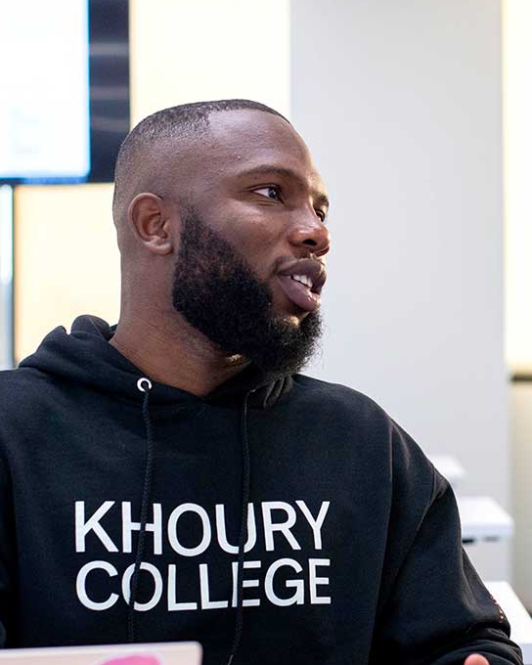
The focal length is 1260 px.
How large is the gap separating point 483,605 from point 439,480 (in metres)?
0.15

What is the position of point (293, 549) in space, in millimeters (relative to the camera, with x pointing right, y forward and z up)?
(29, 1322, -228)

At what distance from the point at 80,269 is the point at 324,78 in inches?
51.8

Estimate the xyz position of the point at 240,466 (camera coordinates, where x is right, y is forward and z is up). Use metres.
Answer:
(-0.03, 1.36, -0.15)

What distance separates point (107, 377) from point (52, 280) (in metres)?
3.90

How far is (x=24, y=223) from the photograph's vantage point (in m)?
5.21

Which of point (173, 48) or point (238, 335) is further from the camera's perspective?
point (173, 48)

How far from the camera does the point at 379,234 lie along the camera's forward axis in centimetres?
468

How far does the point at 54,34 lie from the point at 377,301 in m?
1.65

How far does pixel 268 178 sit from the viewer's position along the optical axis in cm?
140

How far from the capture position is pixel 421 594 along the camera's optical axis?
1.36 m

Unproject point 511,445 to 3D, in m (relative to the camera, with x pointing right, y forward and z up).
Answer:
(0.99, 5.08, -0.45)

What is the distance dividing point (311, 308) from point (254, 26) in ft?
13.3

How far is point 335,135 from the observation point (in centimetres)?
467

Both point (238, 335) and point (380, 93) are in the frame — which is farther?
point (380, 93)

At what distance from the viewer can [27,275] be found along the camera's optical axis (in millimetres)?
5202

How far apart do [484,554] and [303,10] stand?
2124 millimetres

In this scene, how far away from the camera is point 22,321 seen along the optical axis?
519 centimetres

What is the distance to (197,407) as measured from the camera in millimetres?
1402

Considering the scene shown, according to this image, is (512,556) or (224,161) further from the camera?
(512,556)

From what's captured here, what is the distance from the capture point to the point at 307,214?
140cm
